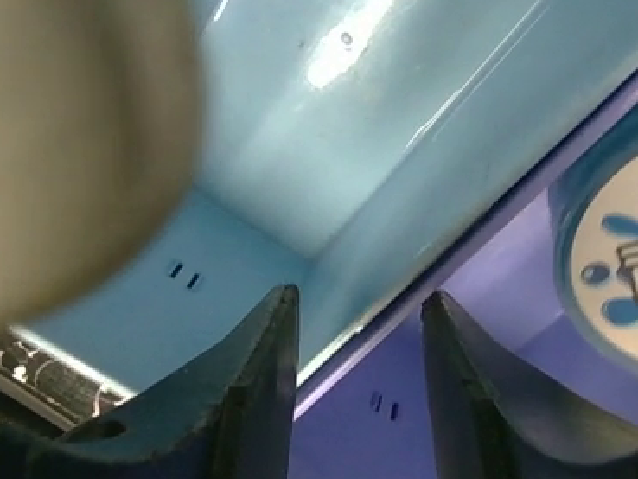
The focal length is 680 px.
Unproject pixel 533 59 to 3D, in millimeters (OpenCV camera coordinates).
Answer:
(49, -41, 150)

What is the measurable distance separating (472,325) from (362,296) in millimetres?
40

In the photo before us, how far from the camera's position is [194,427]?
7.4 centimetres

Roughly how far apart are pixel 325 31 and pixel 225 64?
0.033m

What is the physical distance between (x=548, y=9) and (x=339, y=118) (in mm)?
65

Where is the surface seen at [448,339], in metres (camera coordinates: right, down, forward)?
(0.021, 0.016, 0.108)

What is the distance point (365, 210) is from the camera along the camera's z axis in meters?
0.210

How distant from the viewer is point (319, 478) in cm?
19.0

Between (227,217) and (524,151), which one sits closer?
(524,151)

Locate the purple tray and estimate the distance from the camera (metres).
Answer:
(497,289), 0.218 metres

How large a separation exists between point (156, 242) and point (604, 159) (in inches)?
5.55

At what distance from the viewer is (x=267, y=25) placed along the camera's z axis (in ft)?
0.602

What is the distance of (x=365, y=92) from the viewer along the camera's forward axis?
0.616 ft

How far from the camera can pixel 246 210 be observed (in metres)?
0.227

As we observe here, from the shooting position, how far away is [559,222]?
0.113 meters

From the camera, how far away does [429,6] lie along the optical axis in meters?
0.167

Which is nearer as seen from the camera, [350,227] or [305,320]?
[305,320]

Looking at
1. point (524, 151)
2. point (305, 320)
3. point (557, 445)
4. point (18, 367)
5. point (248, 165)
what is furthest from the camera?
point (18, 367)
